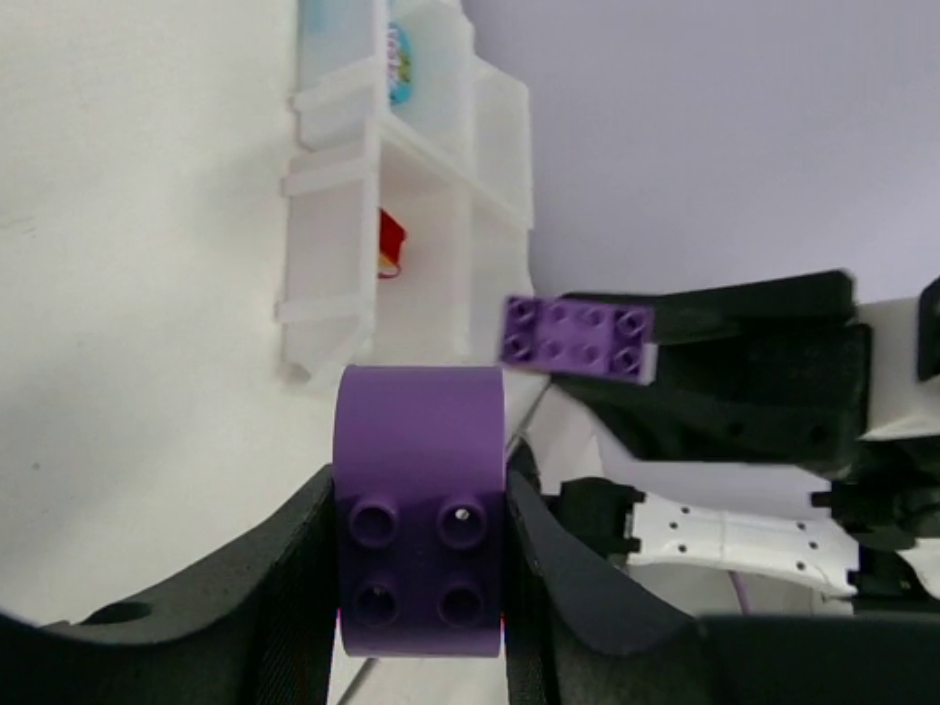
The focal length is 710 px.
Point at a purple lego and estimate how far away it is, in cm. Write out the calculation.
Position in the image: (420, 434)
Edges: (419, 369), (419, 655)
Apparent span = 655 - 369 = 286 px
True span ≈ 5.4 cm
Distance from the camera = focal length * true span / apparent span = 710 * 5.4 / 286 = 13.4 cm
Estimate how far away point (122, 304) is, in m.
0.380
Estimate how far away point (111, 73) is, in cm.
37.7
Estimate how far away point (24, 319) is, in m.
0.334
